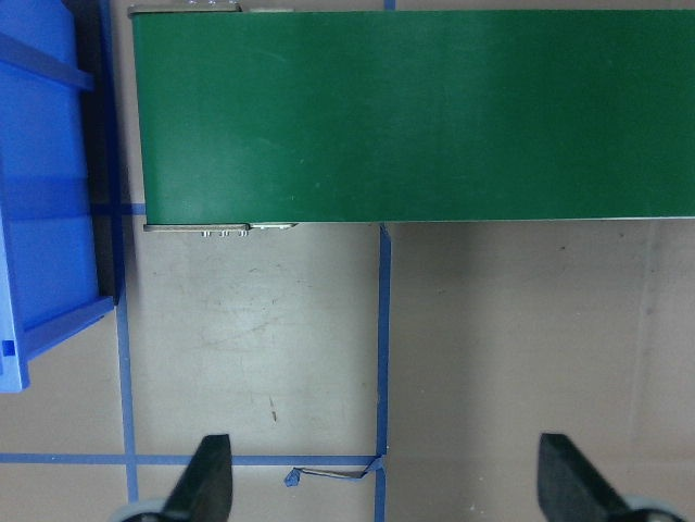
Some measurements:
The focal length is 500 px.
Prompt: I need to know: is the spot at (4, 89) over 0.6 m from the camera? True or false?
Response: False

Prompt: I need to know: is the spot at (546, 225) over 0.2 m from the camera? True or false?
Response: True

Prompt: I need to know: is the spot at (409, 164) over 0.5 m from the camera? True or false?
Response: False

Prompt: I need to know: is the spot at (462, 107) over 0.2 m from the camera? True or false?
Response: True

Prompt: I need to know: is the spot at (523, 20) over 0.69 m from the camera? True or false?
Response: False

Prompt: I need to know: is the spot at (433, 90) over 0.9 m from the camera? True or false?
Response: False

